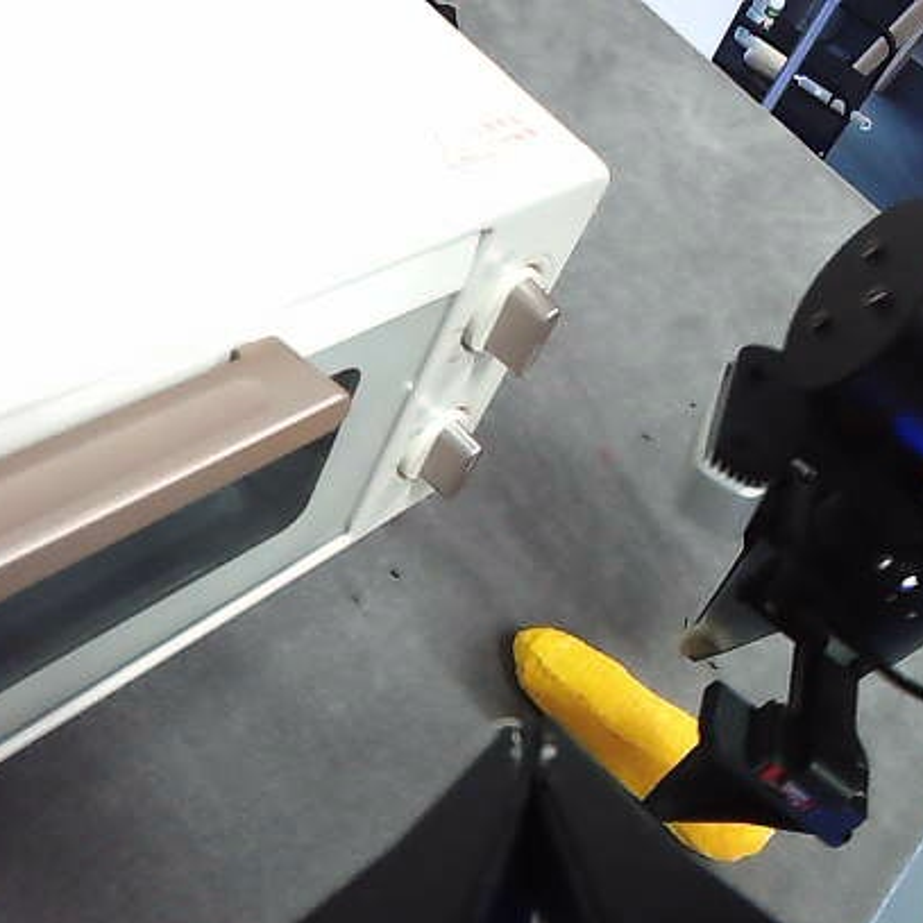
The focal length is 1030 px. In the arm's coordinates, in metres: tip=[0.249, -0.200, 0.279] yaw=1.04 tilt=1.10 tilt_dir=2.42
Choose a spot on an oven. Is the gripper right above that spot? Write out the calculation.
Oven: at (41, 205)
Where the gripper would land: below the picture
Error right in the picture ≈ -0.098 m
Error up in the picture ≈ 0.153 m
Picture right, in the arm's axes = (cos(yaw), sin(yaw)) = (cos(1.04), sin(1.04)) = (0.506, 0.862)
Picture up, in the arm's axes = (-sin(yaw), cos(yaw)) = (-0.862, 0.506)
Move = error right × picture right + error up × picture up = -0.098 × (0.506, 0.862) + 0.153 × (-0.862, 0.506) = (-0.181, -0.007) m
Goal = tip + move = (0.249, -0.200) + (-0.181, -0.007) = (0.068, -0.207) m
Distance to move = √((-0.181)² + (-0.007)²) = 0.181 m
Lined up (within 0.02 m)? 0.181 ≥ 0.02, so no
